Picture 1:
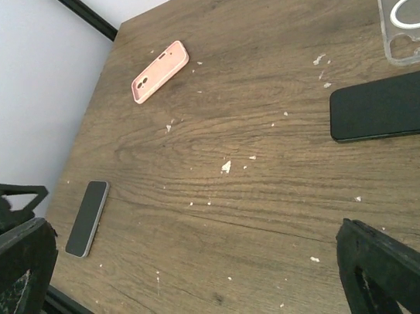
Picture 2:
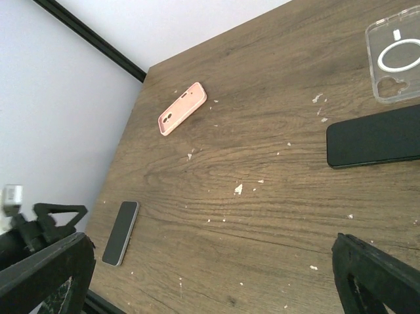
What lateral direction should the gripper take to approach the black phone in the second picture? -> Right
